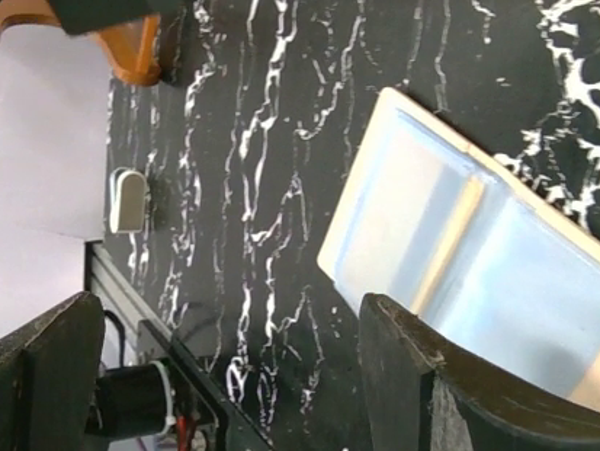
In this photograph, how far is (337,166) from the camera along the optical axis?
1.120 ft

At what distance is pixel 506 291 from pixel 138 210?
44.3 centimetres

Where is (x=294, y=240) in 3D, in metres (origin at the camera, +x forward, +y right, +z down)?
(0.380, -0.004, 0.009)

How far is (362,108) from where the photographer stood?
32.1cm

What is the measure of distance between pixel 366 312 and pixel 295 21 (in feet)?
0.895

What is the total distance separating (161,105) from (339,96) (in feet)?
0.904

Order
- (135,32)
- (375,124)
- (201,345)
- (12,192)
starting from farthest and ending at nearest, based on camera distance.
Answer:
(12,192)
(135,32)
(201,345)
(375,124)

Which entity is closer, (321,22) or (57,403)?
(57,403)

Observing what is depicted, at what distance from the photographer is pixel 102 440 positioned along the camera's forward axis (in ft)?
1.625

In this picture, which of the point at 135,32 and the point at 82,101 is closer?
the point at 135,32

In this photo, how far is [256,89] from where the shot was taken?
1.363 ft

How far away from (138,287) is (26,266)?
21.6cm

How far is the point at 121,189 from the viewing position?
0.604 m

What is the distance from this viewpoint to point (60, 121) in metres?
0.735

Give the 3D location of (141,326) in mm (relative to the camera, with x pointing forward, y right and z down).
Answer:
(626, -161, 102)

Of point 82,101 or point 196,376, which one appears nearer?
point 196,376

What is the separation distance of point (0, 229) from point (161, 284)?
0.287 m

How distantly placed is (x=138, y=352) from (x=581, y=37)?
53.3 centimetres

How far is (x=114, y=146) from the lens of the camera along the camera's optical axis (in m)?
0.708

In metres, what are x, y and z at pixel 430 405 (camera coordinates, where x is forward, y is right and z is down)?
(0.091, 0.019, 0.026)

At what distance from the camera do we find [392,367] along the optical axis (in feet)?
0.374

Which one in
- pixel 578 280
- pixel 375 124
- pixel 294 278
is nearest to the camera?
pixel 578 280

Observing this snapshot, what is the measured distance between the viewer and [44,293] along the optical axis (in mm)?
793
